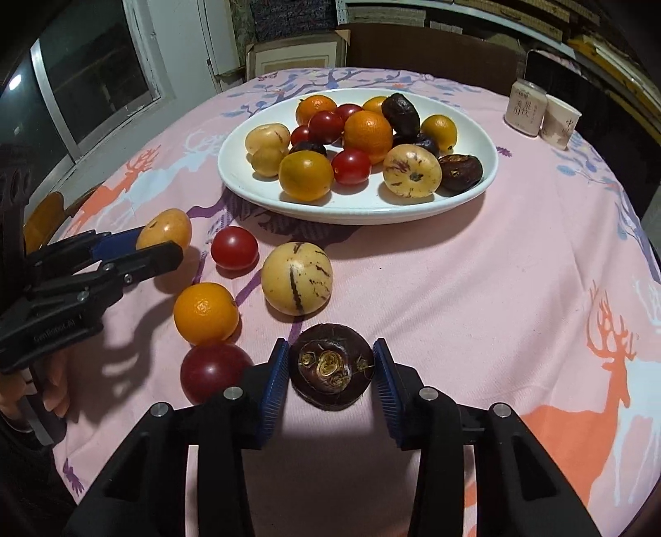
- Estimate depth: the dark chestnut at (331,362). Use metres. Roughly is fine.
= 0.11
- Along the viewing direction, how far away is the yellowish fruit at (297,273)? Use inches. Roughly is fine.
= 5
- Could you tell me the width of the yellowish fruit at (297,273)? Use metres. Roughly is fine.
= 0.04
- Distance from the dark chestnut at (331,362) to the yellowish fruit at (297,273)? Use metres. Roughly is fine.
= 0.05
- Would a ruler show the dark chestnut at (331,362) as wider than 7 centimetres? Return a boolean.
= false
